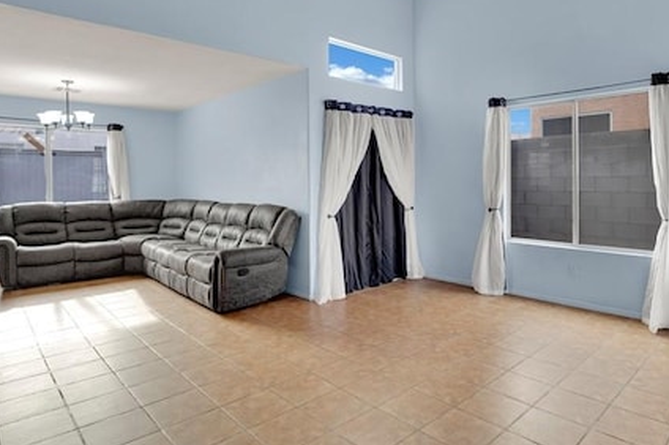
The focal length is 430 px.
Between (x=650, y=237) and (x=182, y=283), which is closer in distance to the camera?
(x=650, y=237)

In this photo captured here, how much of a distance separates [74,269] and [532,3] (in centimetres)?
642

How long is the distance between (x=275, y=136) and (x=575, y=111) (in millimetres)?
3328

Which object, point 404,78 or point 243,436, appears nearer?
point 243,436

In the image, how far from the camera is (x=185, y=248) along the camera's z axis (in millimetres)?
5479

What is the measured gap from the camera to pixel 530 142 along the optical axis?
4.58 metres

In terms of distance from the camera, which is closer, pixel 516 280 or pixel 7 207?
pixel 516 280

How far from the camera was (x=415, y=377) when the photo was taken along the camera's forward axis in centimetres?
291

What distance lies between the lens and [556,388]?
2675 millimetres

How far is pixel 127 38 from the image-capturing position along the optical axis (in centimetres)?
362

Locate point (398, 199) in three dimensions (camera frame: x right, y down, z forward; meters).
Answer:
(0.85, -0.31, 5.44)

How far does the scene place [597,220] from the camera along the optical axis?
4101mm

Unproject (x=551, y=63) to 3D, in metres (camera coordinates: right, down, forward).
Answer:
(2.28, -1.67, 4.16)

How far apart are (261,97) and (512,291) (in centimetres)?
378

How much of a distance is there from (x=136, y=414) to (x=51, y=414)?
492 millimetres

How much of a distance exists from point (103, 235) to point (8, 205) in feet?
3.83

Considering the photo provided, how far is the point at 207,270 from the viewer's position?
451 centimetres

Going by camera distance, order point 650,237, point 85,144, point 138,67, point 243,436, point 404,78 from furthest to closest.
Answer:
1. point 85,144
2. point 404,78
3. point 138,67
4. point 650,237
5. point 243,436

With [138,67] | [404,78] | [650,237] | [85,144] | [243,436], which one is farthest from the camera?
[85,144]

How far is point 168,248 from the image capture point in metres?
5.51

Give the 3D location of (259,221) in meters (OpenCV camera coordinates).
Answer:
(-0.84, -0.03, 5.03)

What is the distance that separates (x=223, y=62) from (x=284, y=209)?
1.66m

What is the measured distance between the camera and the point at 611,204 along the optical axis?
4.01 meters
